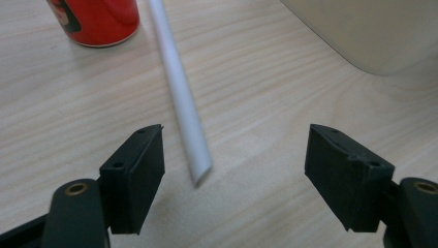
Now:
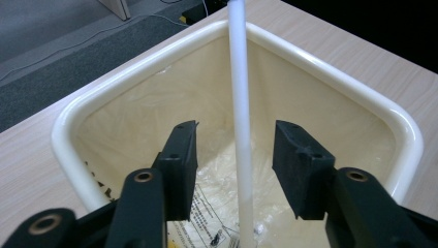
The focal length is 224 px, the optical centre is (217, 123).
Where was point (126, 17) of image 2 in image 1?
out of view
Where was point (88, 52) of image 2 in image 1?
out of view
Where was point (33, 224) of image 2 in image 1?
on the gripper
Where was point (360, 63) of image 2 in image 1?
out of view
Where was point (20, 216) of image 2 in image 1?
out of view
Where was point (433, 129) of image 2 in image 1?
out of view
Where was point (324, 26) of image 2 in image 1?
out of view
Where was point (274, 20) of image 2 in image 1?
out of view
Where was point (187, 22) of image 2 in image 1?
out of view
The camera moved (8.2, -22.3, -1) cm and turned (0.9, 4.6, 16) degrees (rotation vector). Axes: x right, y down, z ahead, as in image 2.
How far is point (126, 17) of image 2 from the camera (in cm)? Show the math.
Match in image 1: out of view, so can't triangulate
Depth ≈ 149.2 cm
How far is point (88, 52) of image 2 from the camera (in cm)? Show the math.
Match in image 1: out of view, so can't triangulate
Depth ≈ 132.8 cm
